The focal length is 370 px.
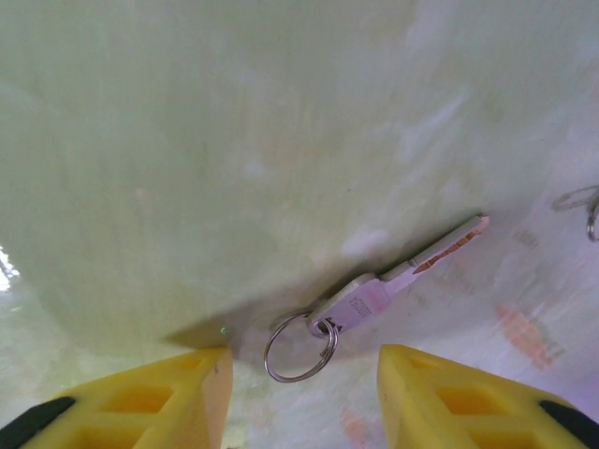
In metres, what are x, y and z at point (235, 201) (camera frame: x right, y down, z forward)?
(-0.010, -0.004, 0.060)

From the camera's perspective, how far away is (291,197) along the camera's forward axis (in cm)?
6.4

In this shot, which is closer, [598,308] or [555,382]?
[598,308]

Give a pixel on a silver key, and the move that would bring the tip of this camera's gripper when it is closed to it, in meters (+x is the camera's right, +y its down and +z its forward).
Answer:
(379,294), offset (0.019, -0.012, -0.002)

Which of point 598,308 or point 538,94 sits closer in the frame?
point 538,94

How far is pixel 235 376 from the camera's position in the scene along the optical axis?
0.10 meters

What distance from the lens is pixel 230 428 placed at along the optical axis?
12.9cm

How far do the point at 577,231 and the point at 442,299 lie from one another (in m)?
0.05

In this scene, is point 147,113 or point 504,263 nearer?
point 147,113

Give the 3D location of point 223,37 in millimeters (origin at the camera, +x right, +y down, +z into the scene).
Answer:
(-9, -22, 43)

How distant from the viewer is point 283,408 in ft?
0.44

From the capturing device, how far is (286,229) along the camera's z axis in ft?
0.23

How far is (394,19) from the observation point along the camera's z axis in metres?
0.05

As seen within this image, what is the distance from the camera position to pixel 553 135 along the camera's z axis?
0.08 m

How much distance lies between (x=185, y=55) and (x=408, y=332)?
0.12 meters

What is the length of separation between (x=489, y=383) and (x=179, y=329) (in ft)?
0.21

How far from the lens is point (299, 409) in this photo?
0.464 ft

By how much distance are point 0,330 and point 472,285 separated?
4.83 inches

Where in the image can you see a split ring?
(299,347)
